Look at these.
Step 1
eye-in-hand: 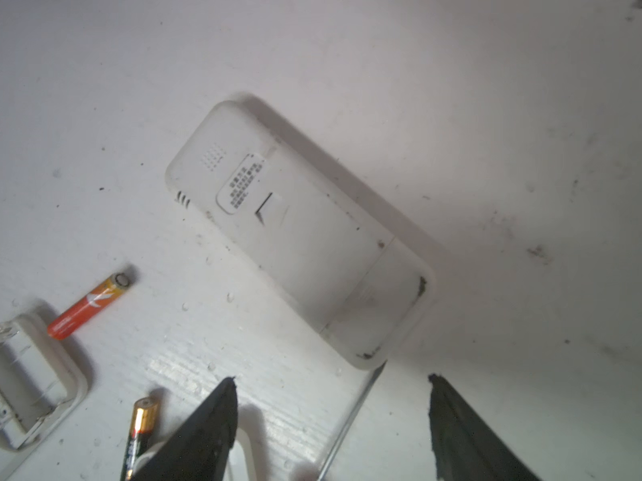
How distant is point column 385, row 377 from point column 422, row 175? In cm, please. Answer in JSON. {"estimate_cm": 10}
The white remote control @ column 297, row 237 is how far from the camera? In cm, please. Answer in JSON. {"estimate_cm": 12}
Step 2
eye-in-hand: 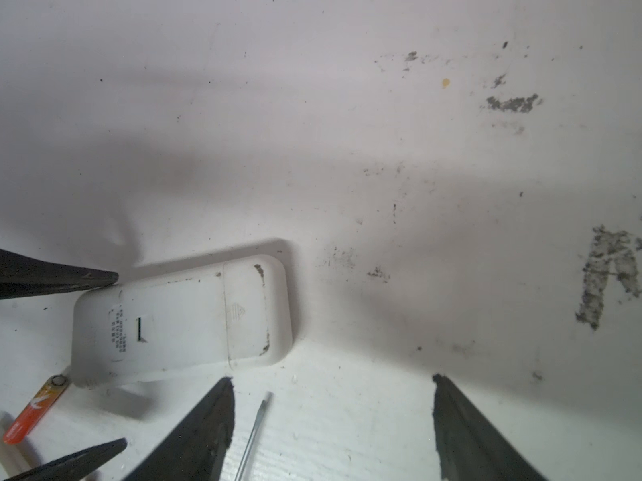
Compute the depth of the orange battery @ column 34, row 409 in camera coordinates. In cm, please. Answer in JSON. {"estimate_cm": 18}
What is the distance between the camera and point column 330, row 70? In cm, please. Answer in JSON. {"estimate_cm": 17}
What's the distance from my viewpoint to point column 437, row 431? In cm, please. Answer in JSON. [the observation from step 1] {"estimate_cm": 9}
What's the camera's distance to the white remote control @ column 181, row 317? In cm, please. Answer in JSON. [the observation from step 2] {"estimate_cm": 15}
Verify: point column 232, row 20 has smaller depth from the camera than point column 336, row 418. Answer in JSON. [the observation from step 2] {"estimate": false}
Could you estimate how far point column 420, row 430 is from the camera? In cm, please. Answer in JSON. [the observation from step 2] {"estimate_cm": 13}
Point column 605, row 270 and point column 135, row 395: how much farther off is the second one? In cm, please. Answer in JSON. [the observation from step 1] {"estimate_cm": 3}
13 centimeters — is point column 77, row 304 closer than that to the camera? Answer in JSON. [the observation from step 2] {"estimate": false}
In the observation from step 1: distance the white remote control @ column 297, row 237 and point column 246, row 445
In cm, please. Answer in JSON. {"estimate_cm": 10}
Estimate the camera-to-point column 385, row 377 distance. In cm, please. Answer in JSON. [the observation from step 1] {"estimate_cm": 13}
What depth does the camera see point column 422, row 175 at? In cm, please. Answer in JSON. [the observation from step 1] {"estimate_cm": 13}
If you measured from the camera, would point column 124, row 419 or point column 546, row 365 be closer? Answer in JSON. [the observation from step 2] {"estimate": "point column 546, row 365"}
